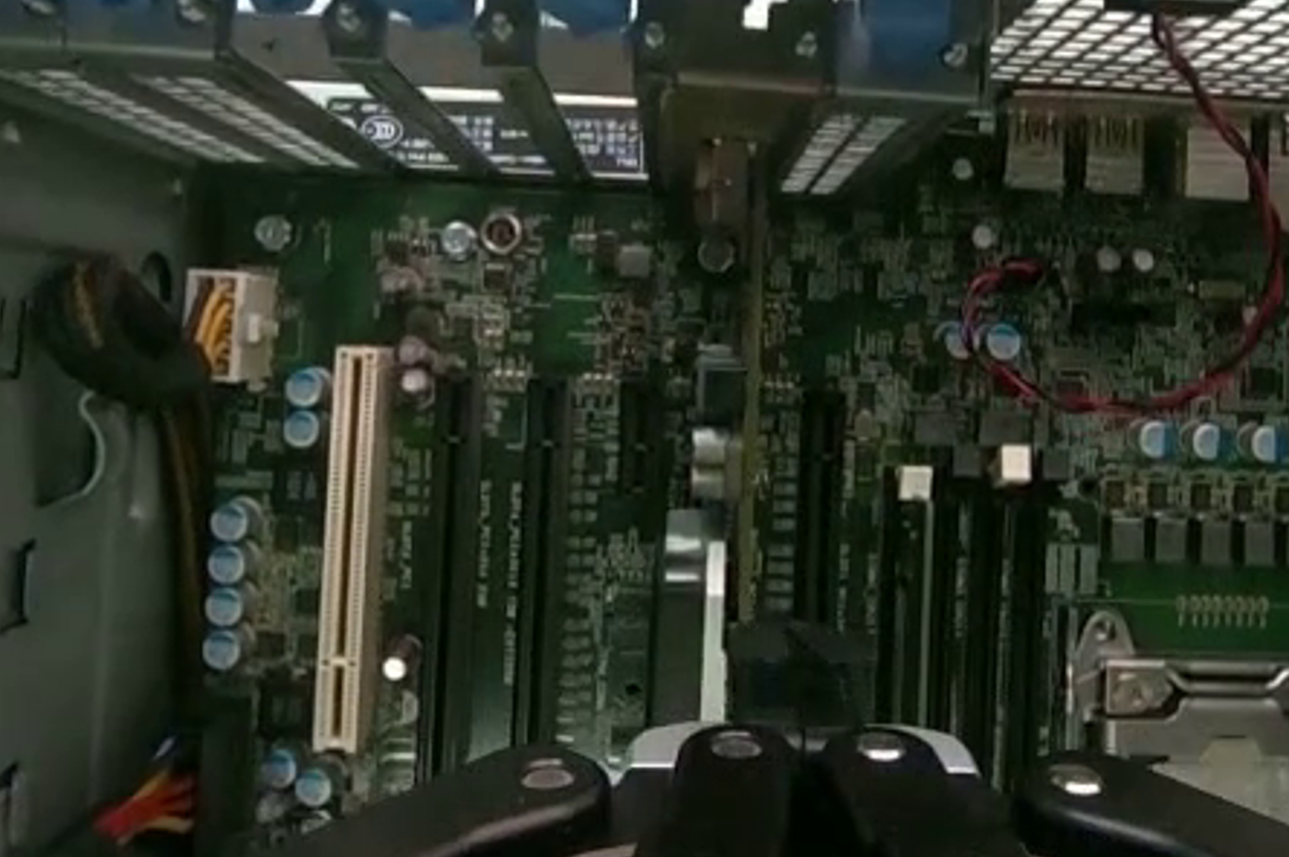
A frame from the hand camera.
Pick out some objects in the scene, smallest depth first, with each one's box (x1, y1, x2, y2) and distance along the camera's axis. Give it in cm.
1. black cable bundle: [29, 258, 211, 712]; 19.4 cm
2. white PCI slot: [313, 347, 394, 753]; 24.6 cm
3. blue silver capacitor: [258, 747, 301, 790]; 24.6 cm
4. blue silver capacitor: [209, 495, 266, 544]; 24.7 cm
5. blue silver capacitor: [281, 408, 322, 452]; 24.9 cm
6. blue silver capacitor: [284, 365, 333, 411]; 24.9 cm
7. black memory slot: [414, 379, 481, 776]; 25.5 cm
8. black memory slot: [513, 379, 574, 744]; 25.7 cm
9. blue silver capacitor: [1179, 420, 1225, 463]; 25.7 cm
10. blue silver capacitor: [1237, 423, 1289, 466]; 25.8 cm
11. black memory slot: [959, 486, 1005, 779]; 25.9 cm
12. black memory slot: [1002, 495, 1049, 788]; 25.9 cm
13. black memory slot: [794, 388, 846, 628]; 25.9 cm

